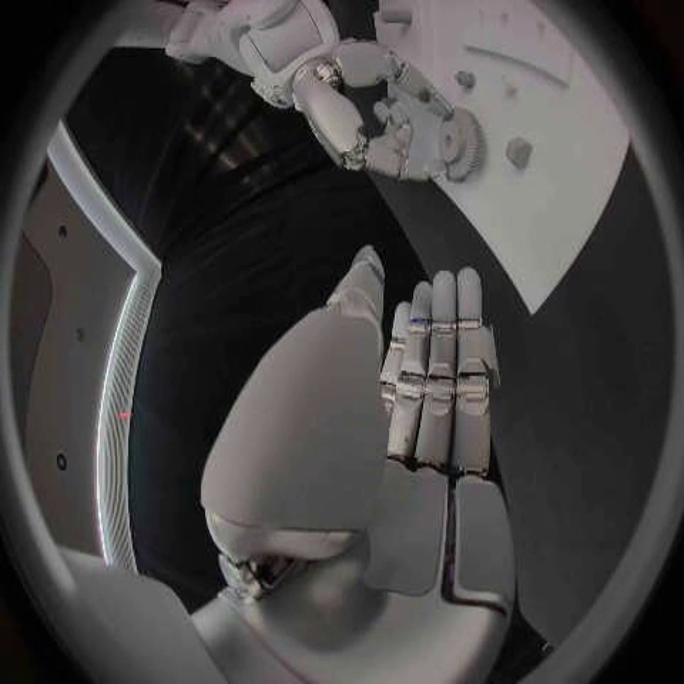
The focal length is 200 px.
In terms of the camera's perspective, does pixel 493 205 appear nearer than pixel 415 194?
Yes

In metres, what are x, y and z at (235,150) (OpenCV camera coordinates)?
(-0.720, -1.024, 0.928)

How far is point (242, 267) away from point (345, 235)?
557mm

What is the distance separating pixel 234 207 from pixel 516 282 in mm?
1594

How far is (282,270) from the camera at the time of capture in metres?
0.869

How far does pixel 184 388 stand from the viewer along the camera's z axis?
0.741 m

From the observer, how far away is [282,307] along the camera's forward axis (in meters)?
0.800

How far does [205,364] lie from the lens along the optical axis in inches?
30.24

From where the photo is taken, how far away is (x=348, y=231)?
890 millimetres

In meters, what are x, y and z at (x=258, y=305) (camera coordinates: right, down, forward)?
(-0.388, -0.137, 0.825)

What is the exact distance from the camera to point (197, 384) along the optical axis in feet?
2.426

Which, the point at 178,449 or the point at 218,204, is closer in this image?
the point at 178,449

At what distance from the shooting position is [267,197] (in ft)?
3.701

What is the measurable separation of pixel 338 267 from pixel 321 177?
2.261 ft

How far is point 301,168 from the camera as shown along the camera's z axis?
1.114 metres

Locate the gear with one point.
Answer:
[456, 144]

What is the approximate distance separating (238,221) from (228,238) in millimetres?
128

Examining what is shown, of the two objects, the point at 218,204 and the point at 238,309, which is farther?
the point at 218,204
